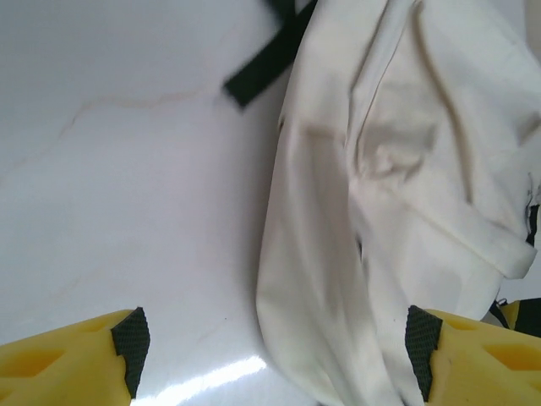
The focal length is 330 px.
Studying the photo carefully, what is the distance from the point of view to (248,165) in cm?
25.3

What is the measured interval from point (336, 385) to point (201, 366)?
0.091 m

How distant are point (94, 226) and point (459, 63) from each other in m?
0.331

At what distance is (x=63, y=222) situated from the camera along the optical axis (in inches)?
7.28

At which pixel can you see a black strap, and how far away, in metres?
(263,68), 0.263 metres

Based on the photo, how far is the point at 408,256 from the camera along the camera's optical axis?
0.267 meters

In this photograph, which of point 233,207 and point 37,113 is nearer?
point 37,113

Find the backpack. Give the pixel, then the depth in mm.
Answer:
[381, 170], 262 mm

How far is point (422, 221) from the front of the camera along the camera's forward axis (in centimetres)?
27.4

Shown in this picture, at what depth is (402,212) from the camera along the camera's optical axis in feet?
0.879

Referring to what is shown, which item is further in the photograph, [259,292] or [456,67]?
[456,67]

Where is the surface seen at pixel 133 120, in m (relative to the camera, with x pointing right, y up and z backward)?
(-0.087, 0.050, -0.207)

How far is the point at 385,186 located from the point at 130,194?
0.615ft

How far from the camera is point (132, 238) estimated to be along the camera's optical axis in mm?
205

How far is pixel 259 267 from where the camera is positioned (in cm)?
22.6

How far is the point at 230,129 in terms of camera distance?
24.5 cm

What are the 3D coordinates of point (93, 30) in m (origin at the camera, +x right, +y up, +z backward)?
(-0.106, 0.101, -0.196)

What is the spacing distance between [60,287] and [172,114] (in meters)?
0.124
